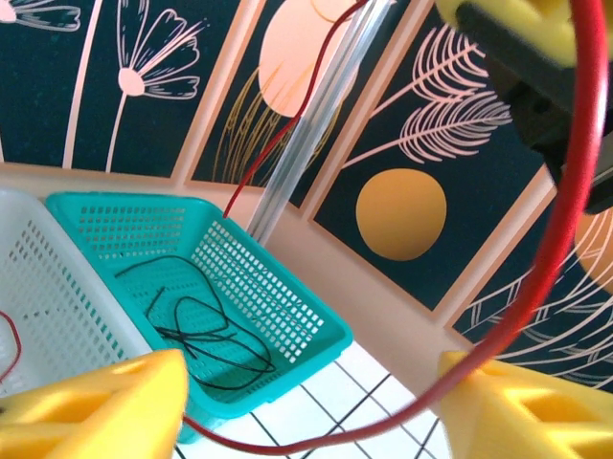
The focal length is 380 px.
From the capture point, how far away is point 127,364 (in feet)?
0.267

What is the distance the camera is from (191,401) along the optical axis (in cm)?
30.3

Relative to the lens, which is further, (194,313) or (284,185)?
(284,185)

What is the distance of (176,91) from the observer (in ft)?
1.799

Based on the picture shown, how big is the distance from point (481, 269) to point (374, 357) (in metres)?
0.269

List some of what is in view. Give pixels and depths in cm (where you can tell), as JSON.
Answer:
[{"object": "red cable", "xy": [536, 296]}, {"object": "teal basket", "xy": [316, 330], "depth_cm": 52.6}]

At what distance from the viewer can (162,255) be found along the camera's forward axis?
0.613 metres

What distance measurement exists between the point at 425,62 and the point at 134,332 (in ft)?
2.119

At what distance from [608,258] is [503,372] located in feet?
2.047

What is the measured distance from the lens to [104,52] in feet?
1.475

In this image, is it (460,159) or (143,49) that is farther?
(460,159)

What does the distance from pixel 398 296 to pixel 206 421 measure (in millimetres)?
491

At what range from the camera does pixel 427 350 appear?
2.290ft

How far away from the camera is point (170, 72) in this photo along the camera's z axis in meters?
0.524

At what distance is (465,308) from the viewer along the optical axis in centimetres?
66.3

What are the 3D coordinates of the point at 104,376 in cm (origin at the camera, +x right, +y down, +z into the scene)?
(-4.0, 2.9, 7.6)

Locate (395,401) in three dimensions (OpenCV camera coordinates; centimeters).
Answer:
(14.4, 27.0, 59.9)

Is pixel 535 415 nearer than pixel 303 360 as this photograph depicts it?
Yes
